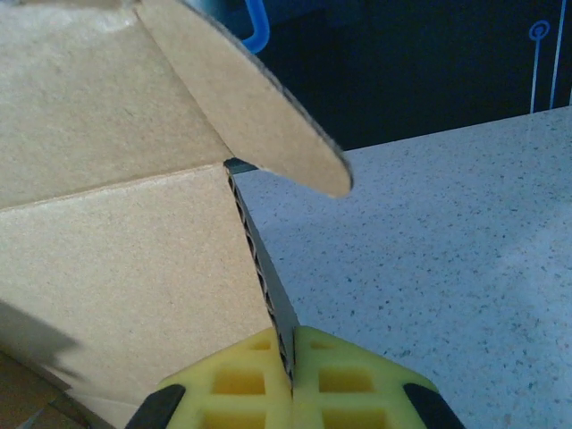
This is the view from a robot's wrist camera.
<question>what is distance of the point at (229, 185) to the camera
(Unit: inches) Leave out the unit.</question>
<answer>2.9</answer>
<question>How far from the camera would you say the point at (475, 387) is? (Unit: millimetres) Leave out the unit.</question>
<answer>190</answer>
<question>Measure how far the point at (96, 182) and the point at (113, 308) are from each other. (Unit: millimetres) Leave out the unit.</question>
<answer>60</answer>
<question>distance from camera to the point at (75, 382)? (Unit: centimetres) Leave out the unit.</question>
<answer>19.4</answer>
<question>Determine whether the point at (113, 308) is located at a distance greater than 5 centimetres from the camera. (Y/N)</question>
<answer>Y</answer>
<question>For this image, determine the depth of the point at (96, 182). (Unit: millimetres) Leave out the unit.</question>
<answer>81</answer>
